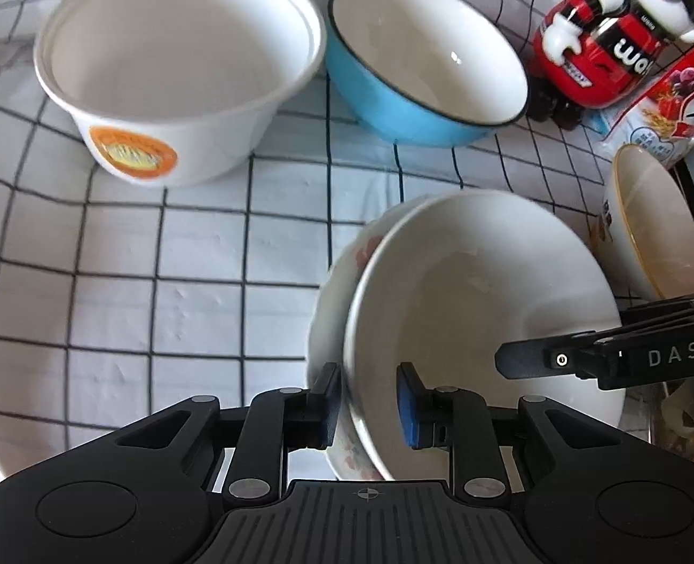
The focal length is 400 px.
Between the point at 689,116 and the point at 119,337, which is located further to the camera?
the point at 689,116

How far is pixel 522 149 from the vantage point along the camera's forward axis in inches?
12.19

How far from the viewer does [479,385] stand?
0.614 ft

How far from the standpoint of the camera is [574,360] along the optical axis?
0.461 feet

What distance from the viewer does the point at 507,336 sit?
194mm

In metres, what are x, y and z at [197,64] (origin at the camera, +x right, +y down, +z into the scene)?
(-0.098, -0.140, 0.221)

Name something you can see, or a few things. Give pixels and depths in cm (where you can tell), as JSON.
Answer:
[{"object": "blue bowl", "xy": [426, 68], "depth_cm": 27.3}, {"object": "plain white plate", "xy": [477, 308], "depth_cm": 19.1}, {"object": "white paper bowl", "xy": [178, 62], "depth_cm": 21.5}, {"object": "floral plate", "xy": [330, 297]}, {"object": "checked tablecloth", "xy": [151, 255], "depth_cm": 19.3}]

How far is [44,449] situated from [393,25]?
1.144 feet

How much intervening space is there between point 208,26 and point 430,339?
0.745ft

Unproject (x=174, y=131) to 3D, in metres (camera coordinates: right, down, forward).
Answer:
(-0.069, -0.060, 0.142)

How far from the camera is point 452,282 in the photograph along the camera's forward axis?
0.184 meters

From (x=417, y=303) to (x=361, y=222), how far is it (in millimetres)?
80

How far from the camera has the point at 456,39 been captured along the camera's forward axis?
9.86 inches

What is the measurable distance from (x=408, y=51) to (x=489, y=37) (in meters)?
0.065

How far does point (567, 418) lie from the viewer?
7.9 centimetres

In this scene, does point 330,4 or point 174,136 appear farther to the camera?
point 330,4

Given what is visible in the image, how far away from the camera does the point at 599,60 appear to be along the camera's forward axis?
0.776ft

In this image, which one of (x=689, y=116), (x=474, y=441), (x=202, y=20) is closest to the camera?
(x=474, y=441)
